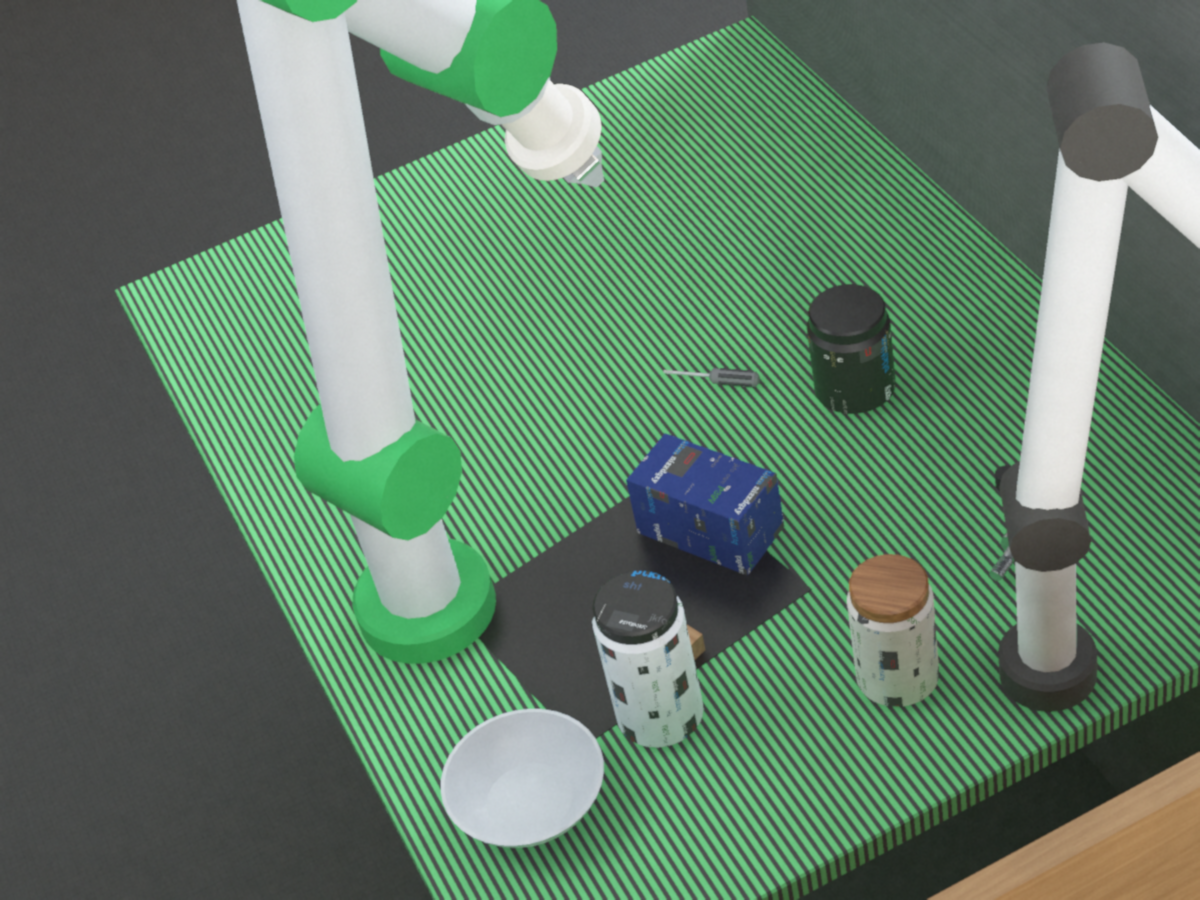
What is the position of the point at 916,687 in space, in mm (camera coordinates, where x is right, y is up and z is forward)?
(259, -194, 1725)

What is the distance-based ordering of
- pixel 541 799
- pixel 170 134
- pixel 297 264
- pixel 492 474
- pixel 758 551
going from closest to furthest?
pixel 297 264
pixel 541 799
pixel 758 551
pixel 492 474
pixel 170 134

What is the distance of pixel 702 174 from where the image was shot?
2.285m

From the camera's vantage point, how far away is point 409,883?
2.554m

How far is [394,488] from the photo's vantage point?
1.712 meters

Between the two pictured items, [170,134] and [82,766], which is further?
[170,134]

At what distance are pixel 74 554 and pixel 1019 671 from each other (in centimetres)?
173.4

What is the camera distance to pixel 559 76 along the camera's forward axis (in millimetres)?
3687

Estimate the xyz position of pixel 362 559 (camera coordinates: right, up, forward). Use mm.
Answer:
(-221, -102, 1964)

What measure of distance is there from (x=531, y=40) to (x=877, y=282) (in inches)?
23.62

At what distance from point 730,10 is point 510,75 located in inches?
85.98

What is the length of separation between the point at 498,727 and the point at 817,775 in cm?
26.8

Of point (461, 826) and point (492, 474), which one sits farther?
point (492, 474)

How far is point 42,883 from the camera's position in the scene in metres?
2.644

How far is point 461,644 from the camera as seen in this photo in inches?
73.02

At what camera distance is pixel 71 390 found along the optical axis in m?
3.306

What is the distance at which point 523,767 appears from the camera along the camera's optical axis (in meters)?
1.760

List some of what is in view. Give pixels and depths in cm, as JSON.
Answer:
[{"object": "bowl", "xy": [522, 778], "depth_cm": 175.2}]
